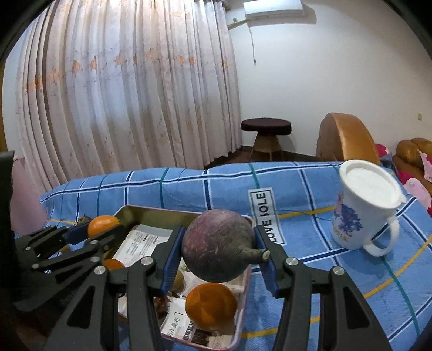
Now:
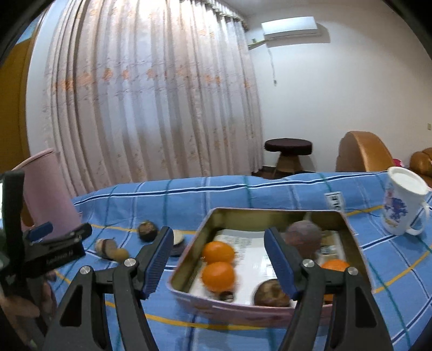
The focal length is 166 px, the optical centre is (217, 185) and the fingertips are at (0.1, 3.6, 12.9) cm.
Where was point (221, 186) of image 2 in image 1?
[139, 181]
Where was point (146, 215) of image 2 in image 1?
[86, 210]
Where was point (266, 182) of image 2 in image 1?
[184, 175]
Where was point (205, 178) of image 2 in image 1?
[131, 172]
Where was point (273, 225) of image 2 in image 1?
[179, 224]
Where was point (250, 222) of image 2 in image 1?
[159, 219]
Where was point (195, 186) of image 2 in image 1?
[120, 182]
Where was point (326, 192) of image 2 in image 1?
[250, 188]
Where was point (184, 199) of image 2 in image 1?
[111, 194]
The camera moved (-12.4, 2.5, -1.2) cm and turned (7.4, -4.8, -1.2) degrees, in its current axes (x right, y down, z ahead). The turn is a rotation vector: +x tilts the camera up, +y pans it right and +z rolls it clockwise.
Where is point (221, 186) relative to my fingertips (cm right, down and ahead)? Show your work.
In image 1: (139, 181)
Lens distortion: too large to triangulate
Depth by eye ~ 30.0 cm
Right of the camera = (x - centre x) * depth / focal length = (221 - 217) * 30.0 / 166 = 0.7 cm
Down from the camera = (y - centre y) * depth / focal length = (186 - 185) * 30.0 / 166 = 0.2 cm
From the fingertips = (right, down, depth) - fingertips = (0.7, 0.2, 30.0) - (0.1, 3.6, 12.9) = (0.6, -3.4, 17.1) cm
Between the fingers? no
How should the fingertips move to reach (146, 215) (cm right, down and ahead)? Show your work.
In image 1: (86, 210)
Lens distortion: too large to triangulate
Depth by eye ~ 30.1 cm
Right of the camera ~ -13.9 cm
Down from the camera ~ 5.8 cm
From the fingertips = (right, down, depth) - fingertips = (-13.9, 5.8, 30.1) - (0.1, 3.6, 12.9) = (-14.0, 2.2, 17.2) cm
Between the fingers? no
